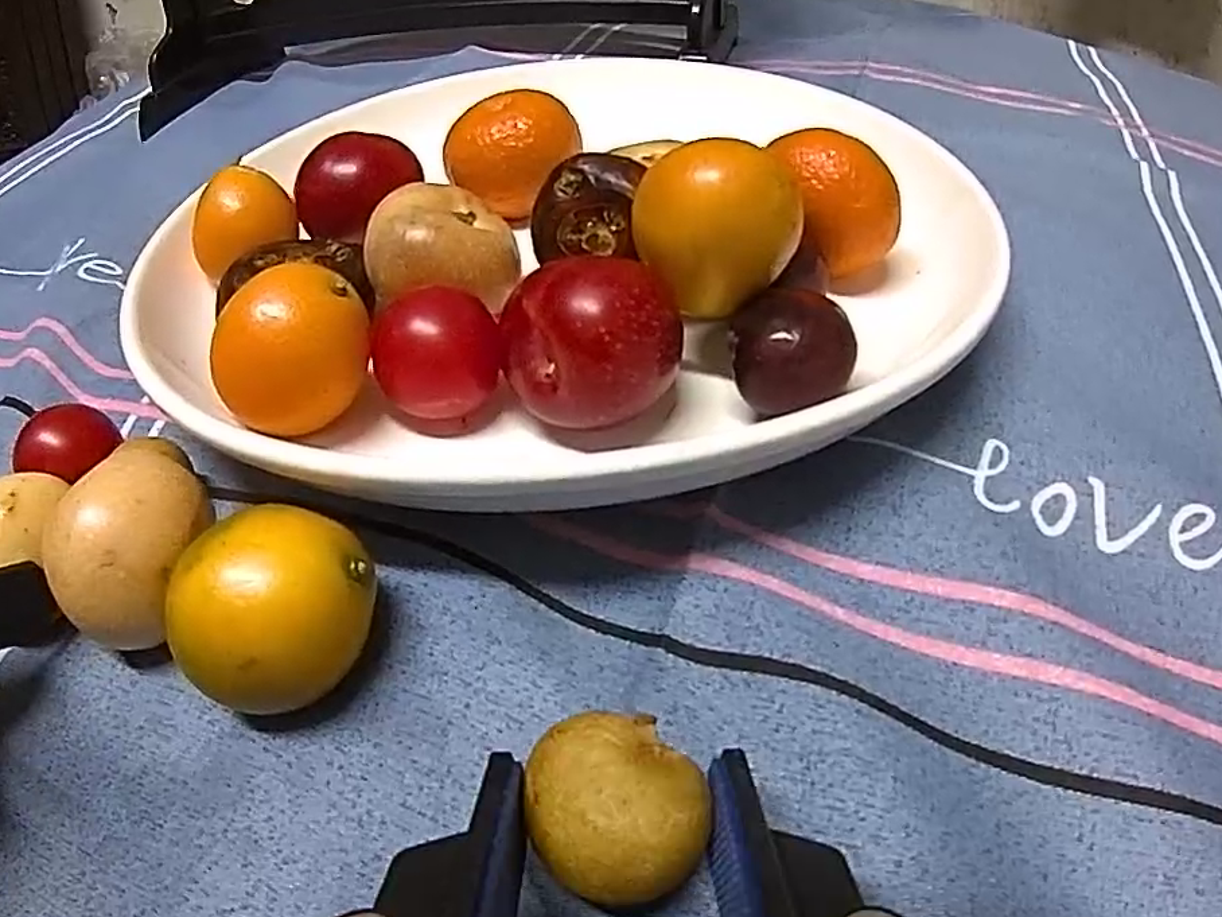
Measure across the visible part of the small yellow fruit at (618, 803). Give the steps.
True size ≈ 2.9 cm
Endpoints: (618, 712), (618, 910)
Size in the image = 910 − 712 = 198 px
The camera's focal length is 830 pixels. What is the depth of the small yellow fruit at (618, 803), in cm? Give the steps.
Depth = focal length × true size ÷ size in the image = 830 × 2.9 ÷ 198 = 12.2 cm
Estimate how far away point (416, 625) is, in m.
0.160
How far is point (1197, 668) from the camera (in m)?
0.140
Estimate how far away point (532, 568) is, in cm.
17.1
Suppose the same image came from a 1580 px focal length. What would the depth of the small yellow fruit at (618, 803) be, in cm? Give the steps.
Depth = focal length × true size ÷ size in the image = 1580 × 2.9 ÷ 198 = 23.1 cm
